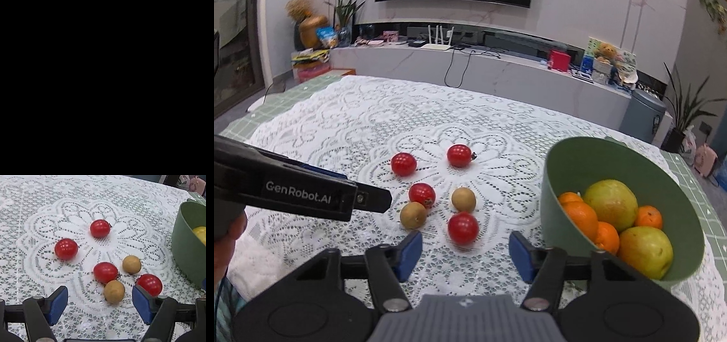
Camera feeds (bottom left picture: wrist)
**depth from camera for the surface at x=77, y=200
Answer in centimeters.**
35.9

**farther from camera: the surface at x=56, y=285 or the surface at x=21, y=314?**
surface at x=56, y=285

**Between the surface at x=29, y=332 and the red tomato near x=149, y=284, which is at greater depth?**
red tomato near x=149, y=284

**What's the camera depth reading for the surface at x=119, y=250? Answer in centimeters.**
29.0

